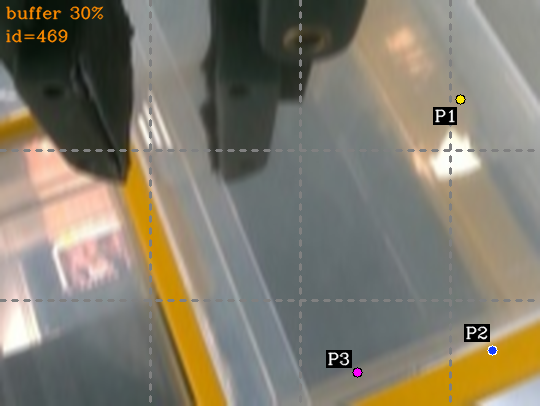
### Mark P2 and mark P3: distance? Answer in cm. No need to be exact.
7 centimeters

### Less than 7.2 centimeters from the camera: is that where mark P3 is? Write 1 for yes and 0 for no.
0

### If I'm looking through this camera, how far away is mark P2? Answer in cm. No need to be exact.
18 centimeters

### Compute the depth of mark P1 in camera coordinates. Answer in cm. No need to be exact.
15 centimeters

